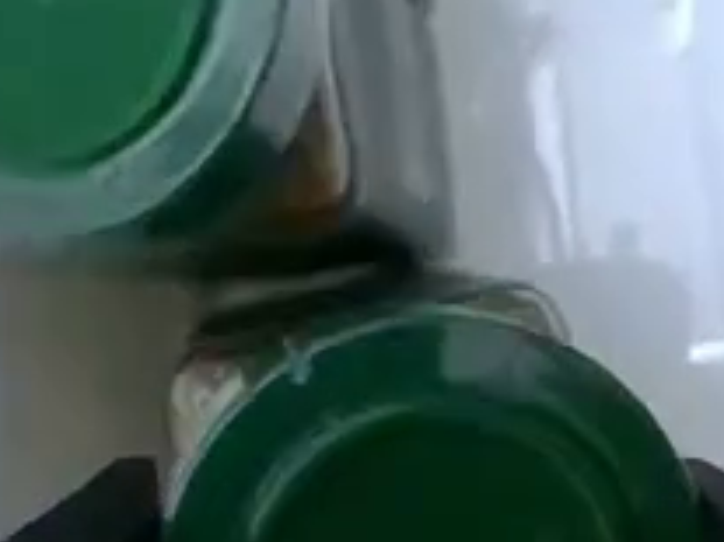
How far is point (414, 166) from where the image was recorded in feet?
0.525

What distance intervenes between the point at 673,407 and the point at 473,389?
0.114m

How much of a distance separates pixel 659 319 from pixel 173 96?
0.118 meters

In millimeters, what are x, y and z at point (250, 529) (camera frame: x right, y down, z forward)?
(-9, 20, 86)

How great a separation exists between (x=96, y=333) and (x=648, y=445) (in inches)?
3.31

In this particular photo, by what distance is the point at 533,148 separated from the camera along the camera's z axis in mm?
199

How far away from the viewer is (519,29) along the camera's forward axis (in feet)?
0.659

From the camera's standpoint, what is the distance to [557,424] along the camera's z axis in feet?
0.288

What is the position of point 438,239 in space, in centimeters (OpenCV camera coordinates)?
(1.2, -0.5, 18.6)

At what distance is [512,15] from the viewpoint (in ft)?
0.660

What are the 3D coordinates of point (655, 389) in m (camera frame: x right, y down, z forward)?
(0.049, 0.020, 0.192)

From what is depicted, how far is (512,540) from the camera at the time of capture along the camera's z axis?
0.284ft

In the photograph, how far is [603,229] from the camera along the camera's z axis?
0.196 meters

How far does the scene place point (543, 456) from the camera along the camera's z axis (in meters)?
0.087

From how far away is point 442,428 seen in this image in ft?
0.284
